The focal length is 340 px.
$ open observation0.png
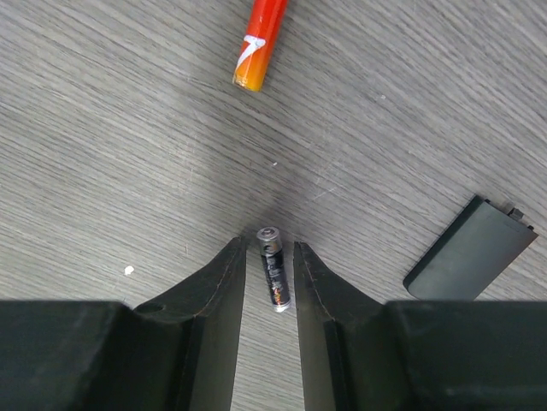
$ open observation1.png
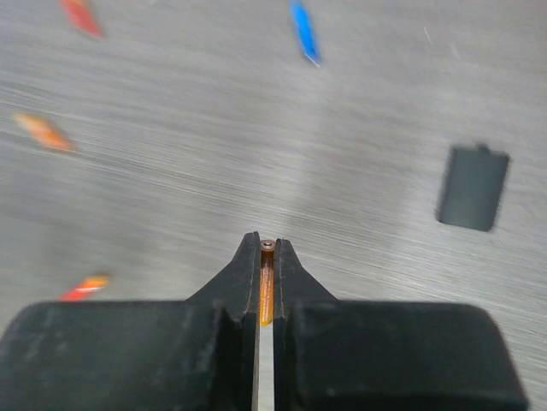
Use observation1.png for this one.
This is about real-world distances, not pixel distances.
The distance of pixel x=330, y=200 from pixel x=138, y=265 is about 6.7 in.
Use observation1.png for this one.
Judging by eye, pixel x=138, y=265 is 11.2 in from the camera.
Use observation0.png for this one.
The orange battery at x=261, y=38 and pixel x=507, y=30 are 3.5 in apart.
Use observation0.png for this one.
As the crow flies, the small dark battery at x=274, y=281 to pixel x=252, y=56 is 3.7 in.
